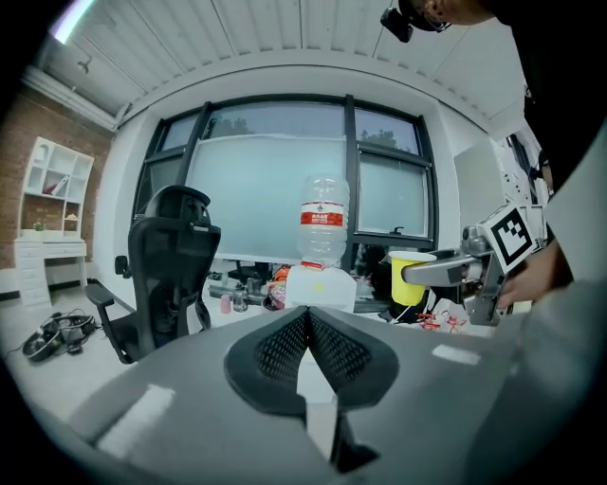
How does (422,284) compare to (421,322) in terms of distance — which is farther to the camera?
(421,322)

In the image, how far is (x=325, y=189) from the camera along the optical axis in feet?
1.947

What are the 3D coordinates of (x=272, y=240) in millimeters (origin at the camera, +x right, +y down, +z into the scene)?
(-272, -7, 1189)

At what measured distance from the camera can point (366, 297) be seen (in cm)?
128.8

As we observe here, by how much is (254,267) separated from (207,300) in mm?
501

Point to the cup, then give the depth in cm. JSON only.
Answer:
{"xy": [403, 292], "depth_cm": 17.9}

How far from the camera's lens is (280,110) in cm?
117.3

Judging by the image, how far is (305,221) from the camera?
2.049 ft

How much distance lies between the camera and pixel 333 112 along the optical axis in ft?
3.856

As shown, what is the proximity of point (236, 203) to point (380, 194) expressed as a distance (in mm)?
1283

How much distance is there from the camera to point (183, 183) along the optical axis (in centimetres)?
110.7

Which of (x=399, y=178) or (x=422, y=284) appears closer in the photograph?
(x=422, y=284)

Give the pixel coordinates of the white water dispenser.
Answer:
(321, 288)

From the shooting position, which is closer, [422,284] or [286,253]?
[422,284]

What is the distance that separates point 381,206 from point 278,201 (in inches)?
35.74

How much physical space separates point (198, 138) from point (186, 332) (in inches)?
68.91

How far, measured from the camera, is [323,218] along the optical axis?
0.587m

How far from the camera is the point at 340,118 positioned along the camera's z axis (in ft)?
3.854

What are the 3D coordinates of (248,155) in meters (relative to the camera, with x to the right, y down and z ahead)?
(-0.528, -0.792, 1.165)
